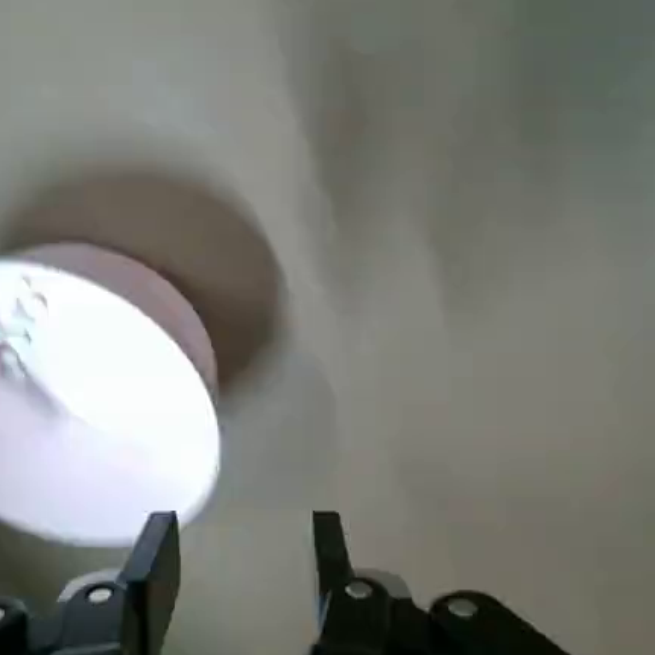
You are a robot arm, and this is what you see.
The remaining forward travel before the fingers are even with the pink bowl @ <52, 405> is 9.8cm.
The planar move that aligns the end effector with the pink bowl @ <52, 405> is 9.0cm to the left and 1.1cm up.
